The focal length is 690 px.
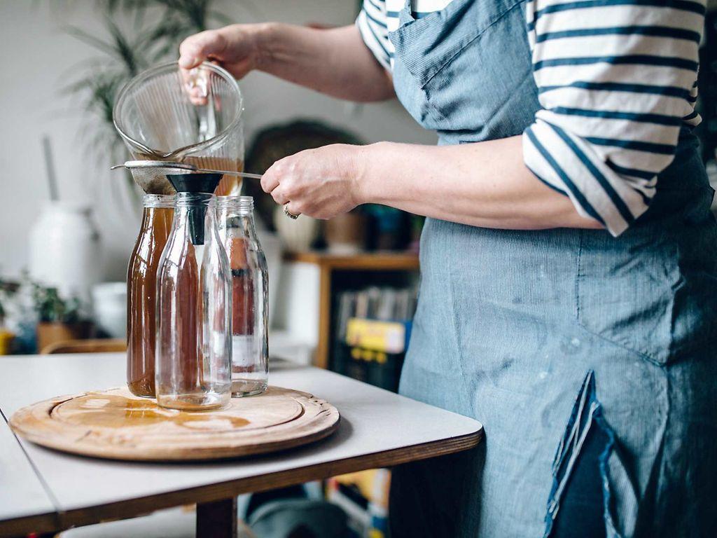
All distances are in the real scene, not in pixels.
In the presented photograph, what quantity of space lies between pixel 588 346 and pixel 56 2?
86.6 inches

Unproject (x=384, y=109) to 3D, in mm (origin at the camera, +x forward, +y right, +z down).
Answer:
(3035, 116, -704)

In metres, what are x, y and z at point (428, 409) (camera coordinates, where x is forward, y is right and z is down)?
(0.87, 0.09, 0.18)

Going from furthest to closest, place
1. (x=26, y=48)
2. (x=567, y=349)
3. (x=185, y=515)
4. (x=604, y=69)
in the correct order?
1. (x=26, y=48)
2. (x=185, y=515)
3. (x=567, y=349)
4. (x=604, y=69)

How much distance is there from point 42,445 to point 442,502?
1.62 ft

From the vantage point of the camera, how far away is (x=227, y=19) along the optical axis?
2600 millimetres

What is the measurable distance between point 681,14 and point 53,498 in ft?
2.27

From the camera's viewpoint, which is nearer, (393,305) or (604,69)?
(604,69)

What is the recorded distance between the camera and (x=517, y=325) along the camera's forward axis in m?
0.81

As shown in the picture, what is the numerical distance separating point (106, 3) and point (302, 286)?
1193 millimetres

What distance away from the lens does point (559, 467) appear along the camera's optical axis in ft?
2.43

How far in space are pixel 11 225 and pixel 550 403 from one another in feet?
6.76

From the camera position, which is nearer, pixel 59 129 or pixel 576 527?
pixel 576 527

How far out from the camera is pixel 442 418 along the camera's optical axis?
0.83 m

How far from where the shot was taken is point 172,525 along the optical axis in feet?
3.58

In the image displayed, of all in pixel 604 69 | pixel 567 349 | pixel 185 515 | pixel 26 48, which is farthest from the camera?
pixel 26 48

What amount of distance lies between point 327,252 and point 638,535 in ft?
6.63

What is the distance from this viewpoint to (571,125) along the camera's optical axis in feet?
2.16

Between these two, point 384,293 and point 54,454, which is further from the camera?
point 384,293

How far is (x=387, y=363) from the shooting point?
7.51 feet

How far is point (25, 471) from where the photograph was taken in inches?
23.6

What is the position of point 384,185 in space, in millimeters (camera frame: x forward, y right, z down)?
(785, 29, -95)

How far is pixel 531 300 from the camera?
2.61 feet
